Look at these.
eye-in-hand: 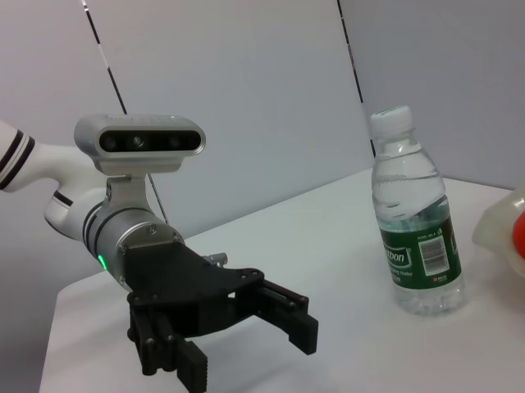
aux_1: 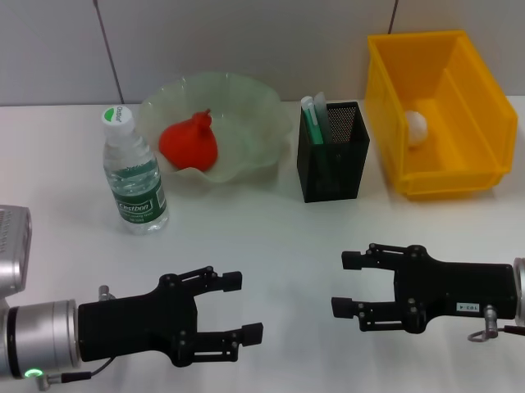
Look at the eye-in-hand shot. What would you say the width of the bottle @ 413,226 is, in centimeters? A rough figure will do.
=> 6 centimetres
